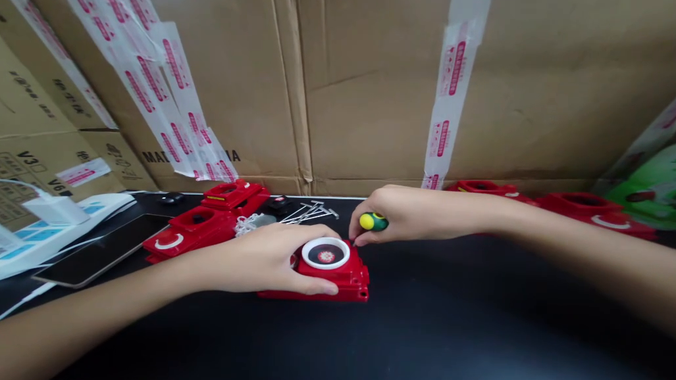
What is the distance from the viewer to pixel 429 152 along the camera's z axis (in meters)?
0.409

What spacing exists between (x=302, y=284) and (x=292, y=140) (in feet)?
1.072

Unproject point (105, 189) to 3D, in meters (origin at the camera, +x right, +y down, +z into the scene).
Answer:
(-0.561, -0.003, 0.437)

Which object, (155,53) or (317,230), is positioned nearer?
(317,230)

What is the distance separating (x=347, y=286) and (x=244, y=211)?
0.833 ft

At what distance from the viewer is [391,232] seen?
223 mm

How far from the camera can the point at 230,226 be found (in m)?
0.323

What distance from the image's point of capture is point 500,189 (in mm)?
401

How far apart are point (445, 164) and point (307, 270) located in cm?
36.5

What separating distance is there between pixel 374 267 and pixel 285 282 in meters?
0.131

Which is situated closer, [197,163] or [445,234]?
[445,234]

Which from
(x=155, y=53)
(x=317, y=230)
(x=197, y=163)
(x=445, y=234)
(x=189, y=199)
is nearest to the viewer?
(x=445, y=234)

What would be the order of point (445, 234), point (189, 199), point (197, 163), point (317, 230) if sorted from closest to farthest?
point (445, 234) < point (317, 230) < point (197, 163) < point (189, 199)

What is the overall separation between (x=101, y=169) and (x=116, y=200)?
123mm

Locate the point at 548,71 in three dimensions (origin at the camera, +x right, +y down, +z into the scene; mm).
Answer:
(293, -220, 327)

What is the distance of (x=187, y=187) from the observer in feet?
1.545

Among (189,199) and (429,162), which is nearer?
(429,162)

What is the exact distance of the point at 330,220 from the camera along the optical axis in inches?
15.58

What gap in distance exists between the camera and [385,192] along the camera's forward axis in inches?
8.51

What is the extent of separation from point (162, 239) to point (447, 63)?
1.703 feet

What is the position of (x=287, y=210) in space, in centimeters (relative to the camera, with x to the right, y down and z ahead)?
(-10.0, 5.2, 39.0)

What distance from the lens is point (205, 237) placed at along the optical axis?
282mm

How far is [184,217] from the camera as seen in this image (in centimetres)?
29.1
